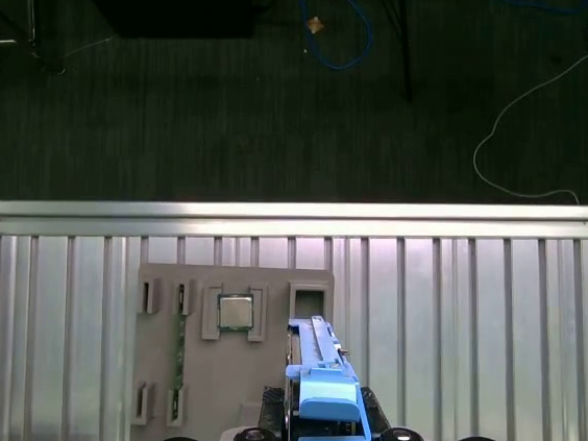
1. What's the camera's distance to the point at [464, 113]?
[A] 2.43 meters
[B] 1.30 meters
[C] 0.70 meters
[B]
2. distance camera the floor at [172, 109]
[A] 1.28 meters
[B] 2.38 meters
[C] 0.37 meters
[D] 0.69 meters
[A]
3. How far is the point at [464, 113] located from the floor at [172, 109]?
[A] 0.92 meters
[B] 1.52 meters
[A]
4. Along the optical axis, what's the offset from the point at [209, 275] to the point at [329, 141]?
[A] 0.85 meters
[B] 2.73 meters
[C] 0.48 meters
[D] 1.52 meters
[A]
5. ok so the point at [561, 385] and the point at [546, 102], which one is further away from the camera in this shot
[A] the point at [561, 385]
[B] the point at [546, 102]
[B]
